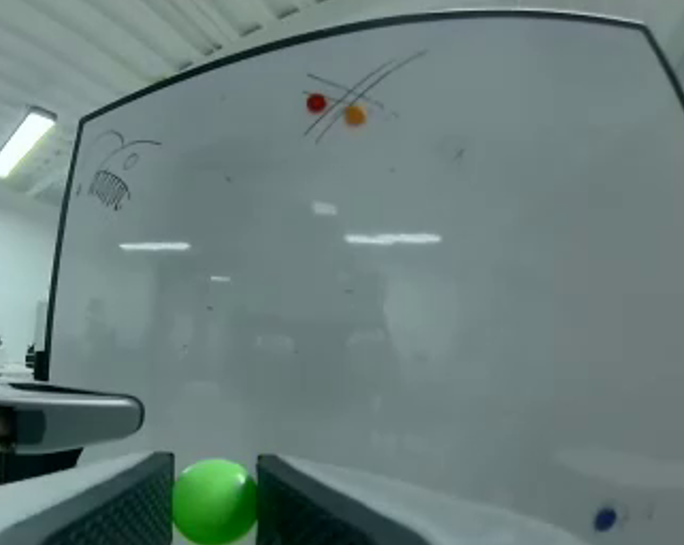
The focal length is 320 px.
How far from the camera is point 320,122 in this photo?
1.559ft

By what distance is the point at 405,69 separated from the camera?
47.8 centimetres

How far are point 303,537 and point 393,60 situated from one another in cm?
58.0

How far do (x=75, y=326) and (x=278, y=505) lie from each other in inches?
23.81

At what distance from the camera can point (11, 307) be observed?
208.8cm

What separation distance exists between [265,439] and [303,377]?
10.0 cm

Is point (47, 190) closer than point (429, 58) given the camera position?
No

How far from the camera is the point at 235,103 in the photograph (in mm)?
505

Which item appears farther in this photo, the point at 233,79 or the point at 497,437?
the point at 233,79

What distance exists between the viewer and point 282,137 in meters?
0.478

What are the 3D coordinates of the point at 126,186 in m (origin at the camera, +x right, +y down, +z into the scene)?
(-0.389, -0.175, 0.503)

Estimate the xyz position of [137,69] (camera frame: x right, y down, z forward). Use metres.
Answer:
(-1.224, -1.414, 1.660)

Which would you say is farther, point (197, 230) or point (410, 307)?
point (197, 230)

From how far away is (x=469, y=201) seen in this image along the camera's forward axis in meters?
0.428

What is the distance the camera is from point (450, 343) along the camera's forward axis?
39.5 cm

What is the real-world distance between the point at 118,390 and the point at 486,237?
590mm

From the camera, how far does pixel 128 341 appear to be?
0.438m

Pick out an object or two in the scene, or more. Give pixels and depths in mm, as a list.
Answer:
- orange magnet (354, 116): 471 mm
- round bright green magnet (214, 501): 87 mm
